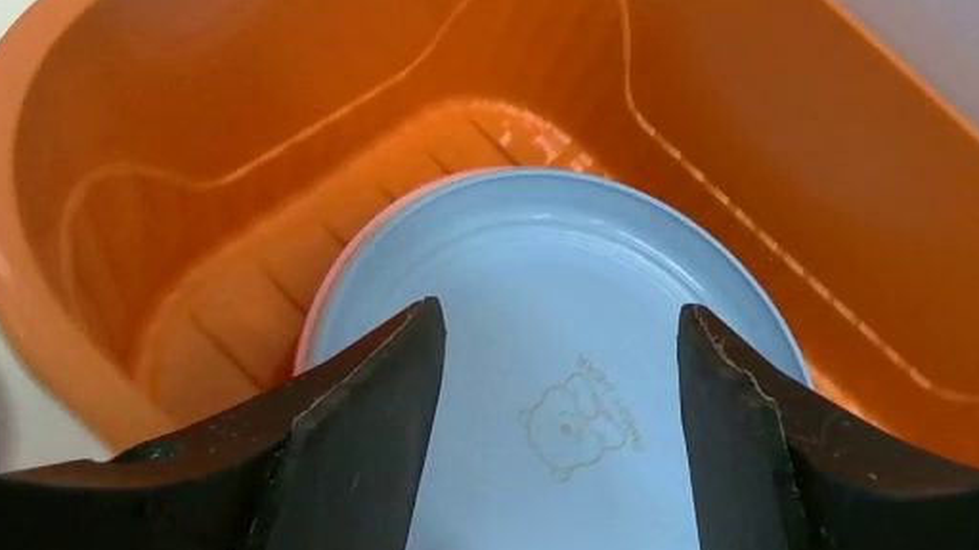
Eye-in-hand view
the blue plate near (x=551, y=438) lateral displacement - Left 0.8 cm.
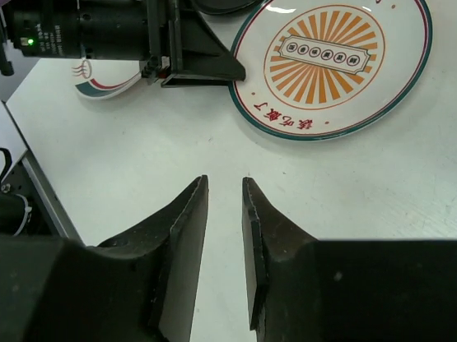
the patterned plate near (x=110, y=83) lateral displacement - Left 18.5 cm.
